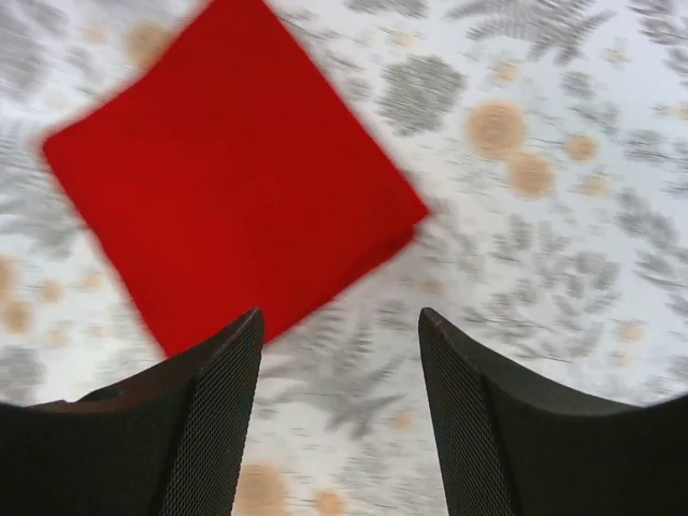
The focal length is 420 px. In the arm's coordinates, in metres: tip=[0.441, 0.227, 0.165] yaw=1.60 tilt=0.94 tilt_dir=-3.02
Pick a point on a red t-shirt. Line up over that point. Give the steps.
Red t-shirt: pixel (227, 183)
Spot straight below the gripper: (373, 302)
Gap right in the image ≈ -0.111 m
Gap up in the image ≈ 0.090 m
Image right, in the arm's axes = (cos(yaw), sin(yaw)) = (cos(1.60), sin(1.60)) = (-0.029, 1.000)
Image up, in the arm's axes = (-sin(yaw), cos(yaw)) = (-1.000, -0.029)
Move = gap right × image right + gap up × image up = -0.111 × (-0.029, 1.000) + 0.090 × (-1.000, -0.029) = (-0.087, -0.114) m
Target = tip + move = (0.441, 0.227) + (-0.087, -0.114) = (0.354, 0.113) m
Length of the move = √((-0.087)² + (-0.114)²) = 0.143 m
Already lined up (within 0.02 m)? 0.143 ≥ 0.02, so no
